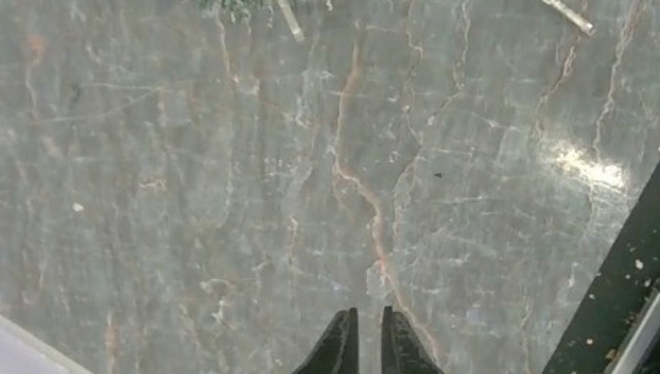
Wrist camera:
* **estimated depth of the spot at pixel (452, 363):** 39.6 centimetres
* **depth offset the spot at pixel (0, 371) relative to the spot at pixel (259, 117):** 20.8 centimetres
* **lens-to-spot at pixel (581, 20) distance:** 31.7 centimetres
